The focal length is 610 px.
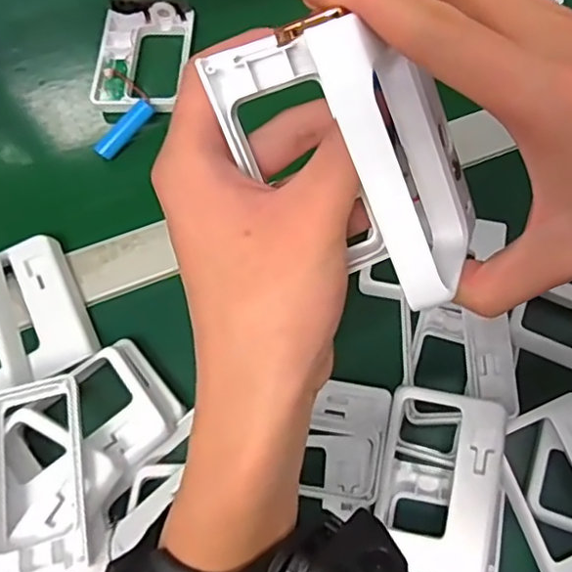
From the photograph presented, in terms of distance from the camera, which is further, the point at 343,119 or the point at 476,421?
the point at 476,421

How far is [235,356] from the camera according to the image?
0.658ft

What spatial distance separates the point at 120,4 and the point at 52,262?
221 mm

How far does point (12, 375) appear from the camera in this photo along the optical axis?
0.395 meters

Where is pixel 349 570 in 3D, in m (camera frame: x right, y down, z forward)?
(0.023, 0.093, 0.216)

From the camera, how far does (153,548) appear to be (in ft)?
0.761

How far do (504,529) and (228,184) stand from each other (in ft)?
0.864

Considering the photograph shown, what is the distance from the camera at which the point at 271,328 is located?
198 millimetres

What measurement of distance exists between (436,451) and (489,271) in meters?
0.207

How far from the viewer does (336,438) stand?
375mm

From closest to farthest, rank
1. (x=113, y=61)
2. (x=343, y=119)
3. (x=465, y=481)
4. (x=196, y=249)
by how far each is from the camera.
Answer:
(x=343, y=119) < (x=196, y=249) < (x=465, y=481) < (x=113, y=61)

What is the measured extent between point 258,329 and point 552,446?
0.790ft

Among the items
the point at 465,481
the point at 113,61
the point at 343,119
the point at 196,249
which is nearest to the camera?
the point at 343,119

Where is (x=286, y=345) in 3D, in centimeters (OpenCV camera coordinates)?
(0.2, 1.8, 19.8)

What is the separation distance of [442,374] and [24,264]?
0.277m

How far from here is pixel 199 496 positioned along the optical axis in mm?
216

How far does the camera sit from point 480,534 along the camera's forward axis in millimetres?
331

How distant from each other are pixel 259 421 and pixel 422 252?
0.239 feet

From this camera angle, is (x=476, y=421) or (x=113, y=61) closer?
(x=476, y=421)

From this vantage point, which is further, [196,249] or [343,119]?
[196,249]

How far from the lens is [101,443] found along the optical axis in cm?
37.2

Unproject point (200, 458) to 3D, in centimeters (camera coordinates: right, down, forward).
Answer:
(-2.5, 5.3, 21.3)

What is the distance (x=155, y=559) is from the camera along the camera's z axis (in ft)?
0.739
